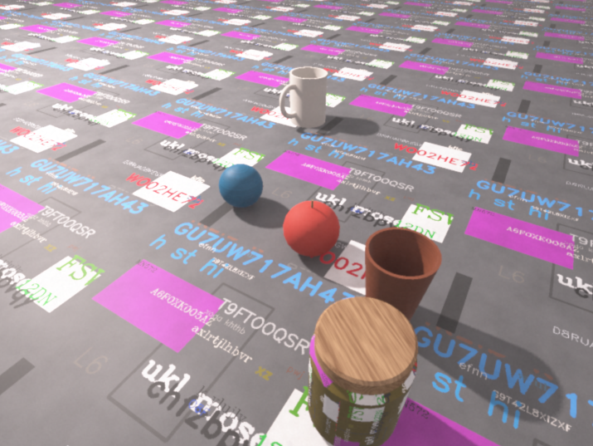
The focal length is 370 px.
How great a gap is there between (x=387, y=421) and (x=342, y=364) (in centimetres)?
6.3

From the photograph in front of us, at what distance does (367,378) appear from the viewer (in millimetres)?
221

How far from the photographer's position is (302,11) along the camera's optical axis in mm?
1611

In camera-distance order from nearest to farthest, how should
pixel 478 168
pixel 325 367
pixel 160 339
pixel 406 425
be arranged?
pixel 325 367
pixel 406 425
pixel 160 339
pixel 478 168

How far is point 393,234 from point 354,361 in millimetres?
158

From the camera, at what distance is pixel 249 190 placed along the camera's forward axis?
48.6 cm

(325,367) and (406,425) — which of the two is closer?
(325,367)

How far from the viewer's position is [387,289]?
322 mm

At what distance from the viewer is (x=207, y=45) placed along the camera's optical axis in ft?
3.859

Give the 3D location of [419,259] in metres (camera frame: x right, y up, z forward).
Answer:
(0.118, -0.035, 0.356)

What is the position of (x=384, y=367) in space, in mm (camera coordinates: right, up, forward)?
(54, -88, 226)

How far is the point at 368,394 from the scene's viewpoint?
225 millimetres

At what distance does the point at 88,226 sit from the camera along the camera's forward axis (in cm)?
49.1

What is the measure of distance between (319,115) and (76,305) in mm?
510

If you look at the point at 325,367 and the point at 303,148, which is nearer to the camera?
the point at 325,367

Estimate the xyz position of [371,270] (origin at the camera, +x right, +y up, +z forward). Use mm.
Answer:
(66, -42, 326)

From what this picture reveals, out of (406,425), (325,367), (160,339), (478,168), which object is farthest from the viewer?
(478,168)

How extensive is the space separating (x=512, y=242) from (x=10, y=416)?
54.2 centimetres

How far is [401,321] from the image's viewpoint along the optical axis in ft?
0.828

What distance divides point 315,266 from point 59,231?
329mm

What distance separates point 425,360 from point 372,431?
110 millimetres

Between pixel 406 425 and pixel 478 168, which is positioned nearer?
pixel 406 425

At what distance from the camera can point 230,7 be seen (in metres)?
1.667
